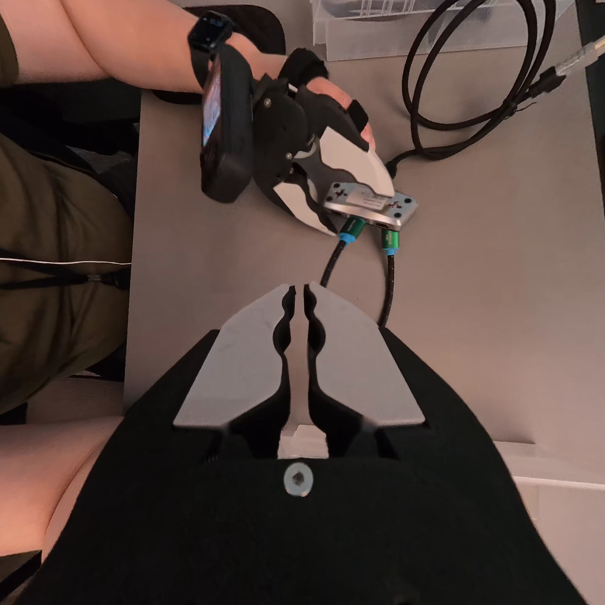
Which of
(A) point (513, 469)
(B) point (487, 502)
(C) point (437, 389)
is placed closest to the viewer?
(B) point (487, 502)

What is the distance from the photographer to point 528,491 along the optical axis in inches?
10.85

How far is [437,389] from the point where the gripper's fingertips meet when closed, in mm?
88

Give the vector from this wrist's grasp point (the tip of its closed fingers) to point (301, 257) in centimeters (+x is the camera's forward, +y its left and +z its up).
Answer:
(16.9, 0.0, 4.8)

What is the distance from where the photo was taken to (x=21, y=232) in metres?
0.287

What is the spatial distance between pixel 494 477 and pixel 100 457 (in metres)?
0.087

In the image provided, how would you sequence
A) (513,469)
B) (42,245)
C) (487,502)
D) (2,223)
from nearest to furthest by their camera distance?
(487,502) < (513,469) < (2,223) < (42,245)

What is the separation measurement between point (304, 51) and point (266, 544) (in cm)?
32.0

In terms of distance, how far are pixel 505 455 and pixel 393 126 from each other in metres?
0.384

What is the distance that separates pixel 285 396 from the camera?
0.241 feet

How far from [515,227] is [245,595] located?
398 mm

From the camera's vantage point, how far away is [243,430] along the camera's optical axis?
2.59 inches

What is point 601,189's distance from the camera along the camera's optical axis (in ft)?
0.998

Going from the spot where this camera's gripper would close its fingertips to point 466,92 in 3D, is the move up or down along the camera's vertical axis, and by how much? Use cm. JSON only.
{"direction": "up", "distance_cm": 26.2}

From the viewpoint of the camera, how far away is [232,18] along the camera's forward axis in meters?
0.329

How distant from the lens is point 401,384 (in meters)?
0.074

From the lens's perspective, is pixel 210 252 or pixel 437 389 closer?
pixel 437 389

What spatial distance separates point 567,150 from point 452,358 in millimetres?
294

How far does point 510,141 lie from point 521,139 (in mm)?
14

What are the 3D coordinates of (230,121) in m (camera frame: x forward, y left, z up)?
(0.163, 0.046, 0.116)

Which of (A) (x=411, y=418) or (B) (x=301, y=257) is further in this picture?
(B) (x=301, y=257)

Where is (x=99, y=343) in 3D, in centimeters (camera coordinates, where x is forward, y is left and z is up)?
(39.4, 31.6, -6.4)

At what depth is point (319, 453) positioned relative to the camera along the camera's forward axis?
0.787ft

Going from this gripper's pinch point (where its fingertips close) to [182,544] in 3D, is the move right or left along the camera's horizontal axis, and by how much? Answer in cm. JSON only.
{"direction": "left", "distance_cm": 1.9}

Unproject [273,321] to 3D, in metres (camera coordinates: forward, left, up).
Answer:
(0.100, 0.012, -0.007)

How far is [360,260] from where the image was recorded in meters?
0.310
